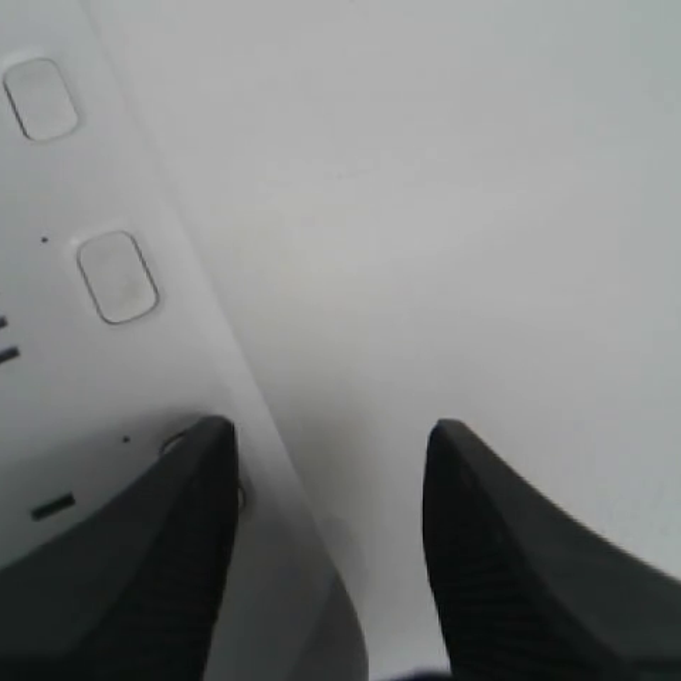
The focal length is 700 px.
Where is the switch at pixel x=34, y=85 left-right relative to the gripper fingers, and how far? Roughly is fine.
59mm left
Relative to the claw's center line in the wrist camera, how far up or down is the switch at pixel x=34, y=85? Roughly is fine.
67mm up
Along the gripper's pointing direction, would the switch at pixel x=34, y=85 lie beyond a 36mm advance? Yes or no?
yes
